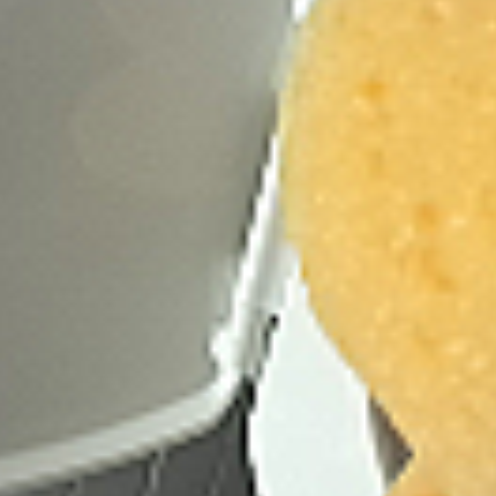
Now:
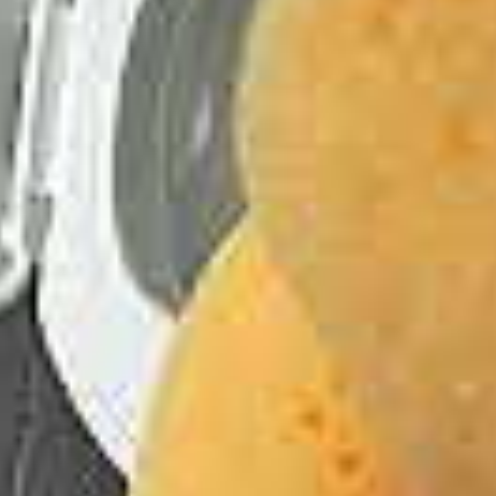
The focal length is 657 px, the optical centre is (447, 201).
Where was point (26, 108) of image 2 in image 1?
[265, 213]
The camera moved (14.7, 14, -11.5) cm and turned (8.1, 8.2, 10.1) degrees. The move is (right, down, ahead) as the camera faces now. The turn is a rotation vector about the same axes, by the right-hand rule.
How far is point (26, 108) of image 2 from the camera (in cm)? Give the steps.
Same point in image 1: (265, 213)
Lens distortion: small
Without the rotation = (265, 213) rotated by (-8.1, -8.2, -10.1) degrees = (169, 352)
Disparity in y = 352 - 108 = 244 px
Pixels from centre = 352 - 201 = 151 px
Depth = (focal length · move down - pixels from centre · move ahead) / disparity = (657 · 14 - 151 · (-11.5)) / 244 = (9198 - (-1736.5)) / 244 = 10934.5 / 244 = 44.8 cm
